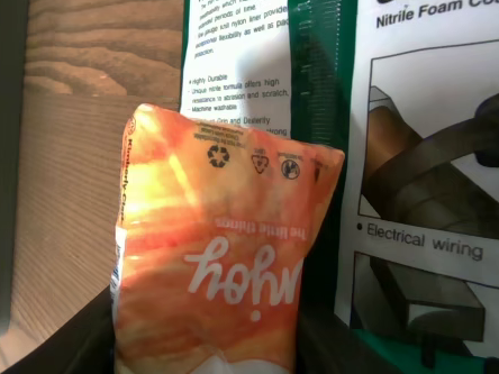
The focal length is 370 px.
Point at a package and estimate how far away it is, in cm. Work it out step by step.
Position in the image: (227, 187)
Edges: (116, 235), (300, 277)
Apparent size = sqrt((300 - 116)^2 + (277 - 235)^2) = 189 px
True size ≈ 3.8 cm
Distance = focal length * true size / apparent size = 370 * 3.8 / 189 = 7.4 cm
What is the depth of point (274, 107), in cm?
11.0
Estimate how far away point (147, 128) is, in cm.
7.1
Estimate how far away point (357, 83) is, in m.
0.09
